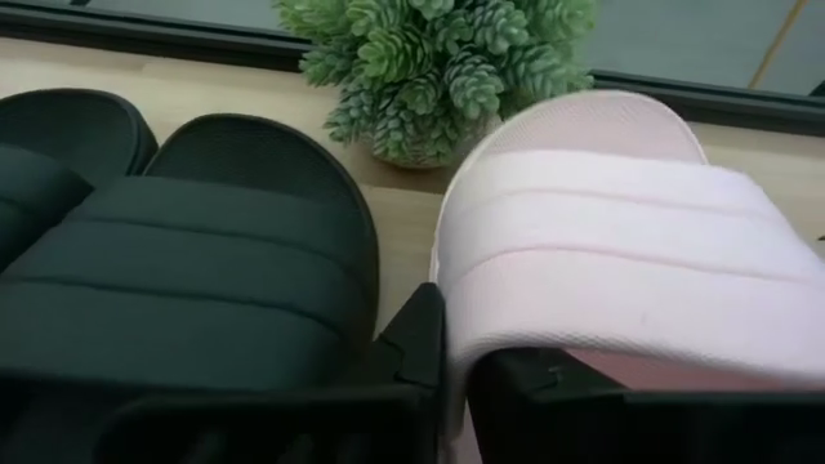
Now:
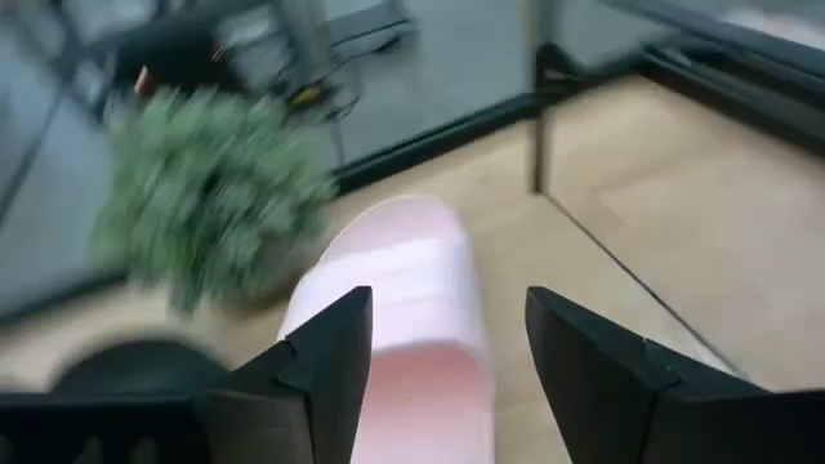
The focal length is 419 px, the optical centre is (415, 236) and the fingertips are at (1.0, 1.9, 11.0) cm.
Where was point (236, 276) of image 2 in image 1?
[426, 126]
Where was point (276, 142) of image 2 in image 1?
out of view
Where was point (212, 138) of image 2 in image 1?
out of view
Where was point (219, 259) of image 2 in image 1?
[422, 95]
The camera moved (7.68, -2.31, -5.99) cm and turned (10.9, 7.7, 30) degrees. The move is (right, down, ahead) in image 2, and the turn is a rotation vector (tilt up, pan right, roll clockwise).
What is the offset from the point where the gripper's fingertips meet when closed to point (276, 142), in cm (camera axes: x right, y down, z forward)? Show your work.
In image 1: out of view, so can't triangulate
Depth by eye ≈ 24.9 cm
Right of the camera = (x − centre x) × depth ÷ focal length = (276 − 415) × 24.9 ÷ 419 = -8.3 cm
Down from the camera = (y − centre y) × depth ÷ focal length = (142 − 236) × 24.9 ÷ 419 = -5.6 cm
From the fingertips = (right, down, depth) − fingertips = (-8.3, -5.6, 24.9) − (1.0, 1.9, 11.0) = (-9.3, -7.5, 13.9) cm
Is that point where the fingertips would close? no
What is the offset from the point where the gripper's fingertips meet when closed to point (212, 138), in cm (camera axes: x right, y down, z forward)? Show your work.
In image 1: out of view, so can't triangulate
Depth by eye ≈ 23.2 cm
Right of the camera ≈ -11.4 cm
Down from the camera ≈ -5.5 cm
From the fingertips = (right, down, depth) − fingertips = (-11.4, -5.5, 23.2) − (1.0, 1.9, 11.0) = (-12.4, -7.4, 12.2) cm
Is that point where the fingertips would close? no
